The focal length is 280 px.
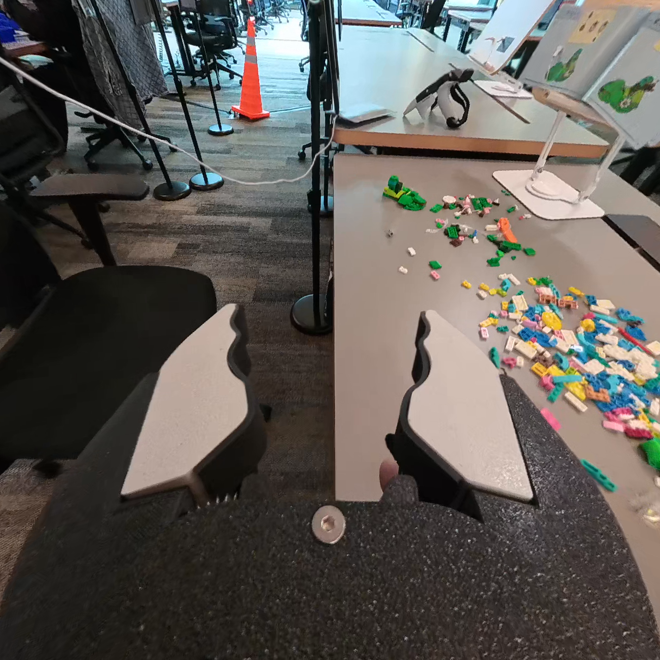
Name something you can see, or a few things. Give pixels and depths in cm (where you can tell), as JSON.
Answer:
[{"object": "grey table", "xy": [377, 320], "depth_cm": 40.7}, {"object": "orange cone", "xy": [251, 75], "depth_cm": 284.2}, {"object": "clear stand", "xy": [556, 181]}, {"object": "partly built green lego model", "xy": [402, 196], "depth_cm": 60.3}]

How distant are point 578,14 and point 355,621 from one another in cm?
96.7

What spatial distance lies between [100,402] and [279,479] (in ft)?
1.84

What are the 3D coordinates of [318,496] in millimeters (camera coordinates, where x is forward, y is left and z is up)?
(889, 36, -520)

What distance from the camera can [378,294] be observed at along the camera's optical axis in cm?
44.1

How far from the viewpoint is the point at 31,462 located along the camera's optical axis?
0.92m

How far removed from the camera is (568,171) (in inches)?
29.54

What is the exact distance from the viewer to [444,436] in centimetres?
6.9

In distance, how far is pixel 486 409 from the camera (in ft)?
0.25

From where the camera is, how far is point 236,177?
7.234 feet

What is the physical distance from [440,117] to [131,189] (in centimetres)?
87.3

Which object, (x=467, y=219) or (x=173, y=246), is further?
(x=173, y=246)

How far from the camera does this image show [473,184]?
2.259 ft

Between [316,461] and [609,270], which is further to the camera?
[316,461]

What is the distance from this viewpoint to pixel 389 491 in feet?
0.19

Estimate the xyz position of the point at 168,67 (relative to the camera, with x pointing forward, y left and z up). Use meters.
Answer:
(3.986, 2.264, 3.699)

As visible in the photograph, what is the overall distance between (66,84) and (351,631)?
2.95 meters

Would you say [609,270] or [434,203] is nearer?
[609,270]
